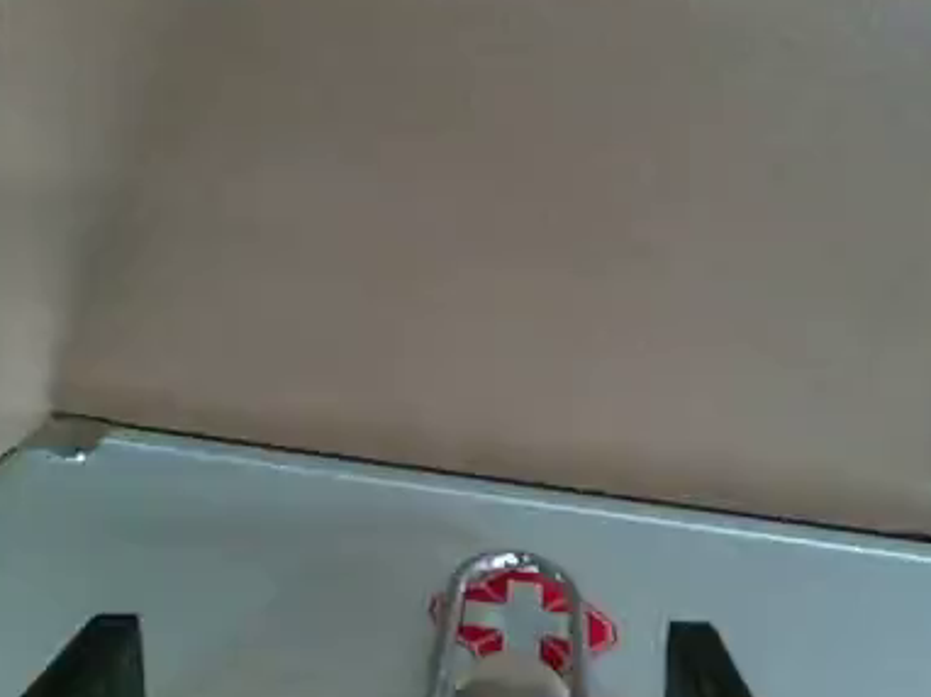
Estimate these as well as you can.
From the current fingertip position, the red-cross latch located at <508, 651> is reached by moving 1.6 cm to the right, 0.6 cm down and 0.8 cm forward.
